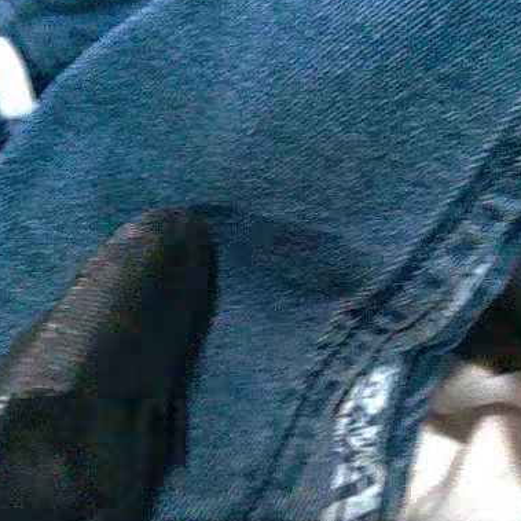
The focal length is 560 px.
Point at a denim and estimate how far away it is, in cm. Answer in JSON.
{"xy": [382, 84], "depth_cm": 8.9}
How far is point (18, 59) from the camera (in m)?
0.156
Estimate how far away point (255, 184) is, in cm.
10.0
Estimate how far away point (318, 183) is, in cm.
9.6
